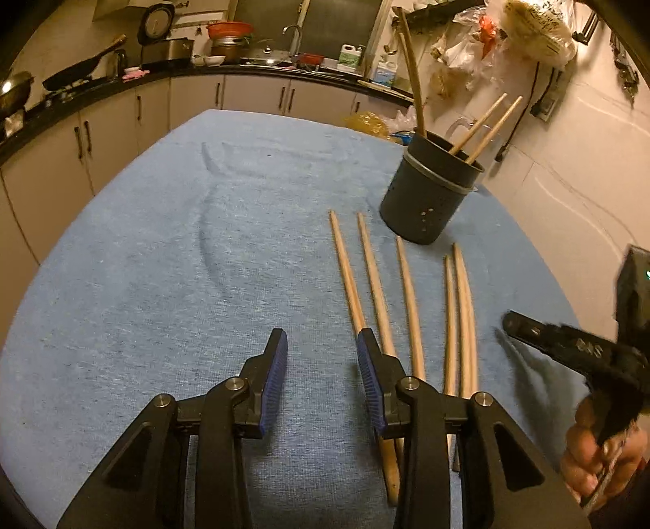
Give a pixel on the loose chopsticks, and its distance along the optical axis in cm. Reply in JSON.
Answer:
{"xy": [378, 281], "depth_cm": 18.7}

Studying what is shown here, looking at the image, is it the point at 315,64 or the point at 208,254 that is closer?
the point at 208,254

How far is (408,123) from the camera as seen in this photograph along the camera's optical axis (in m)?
1.02

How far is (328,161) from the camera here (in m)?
0.33

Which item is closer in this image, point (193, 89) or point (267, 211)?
point (267, 211)

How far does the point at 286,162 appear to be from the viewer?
30.0cm

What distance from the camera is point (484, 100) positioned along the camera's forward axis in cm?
61.7

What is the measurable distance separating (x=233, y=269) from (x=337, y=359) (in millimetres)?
92

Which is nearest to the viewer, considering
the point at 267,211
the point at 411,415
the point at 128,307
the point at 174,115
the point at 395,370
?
the point at 411,415

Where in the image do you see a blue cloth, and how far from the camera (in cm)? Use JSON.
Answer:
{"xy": [142, 285], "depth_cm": 13.6}

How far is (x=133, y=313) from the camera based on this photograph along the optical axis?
122 millimetres

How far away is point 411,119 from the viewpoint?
101.3 cm

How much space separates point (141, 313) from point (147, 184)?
6.46 inches

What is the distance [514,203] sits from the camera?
1.805 feet

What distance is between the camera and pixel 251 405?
0.07m

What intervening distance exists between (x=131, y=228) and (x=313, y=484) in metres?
0.22

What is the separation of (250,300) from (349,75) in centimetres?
190.8

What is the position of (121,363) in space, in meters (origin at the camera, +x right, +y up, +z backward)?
(-0.113, -0.051, -0.099)

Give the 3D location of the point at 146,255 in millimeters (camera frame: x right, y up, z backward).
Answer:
(-131, 12, -153)
